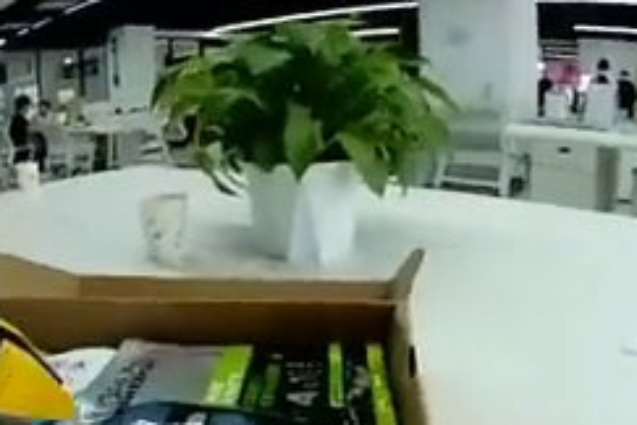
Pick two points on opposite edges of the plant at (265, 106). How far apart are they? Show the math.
True size ≈ 36.6 cm
Edge pixels: (158, 105), (451, 110)
Size in pixels = √((451 − 158)² + (110 − 105)²) = 293 px
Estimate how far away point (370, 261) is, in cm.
70.9
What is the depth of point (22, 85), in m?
5.385
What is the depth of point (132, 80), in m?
5.593
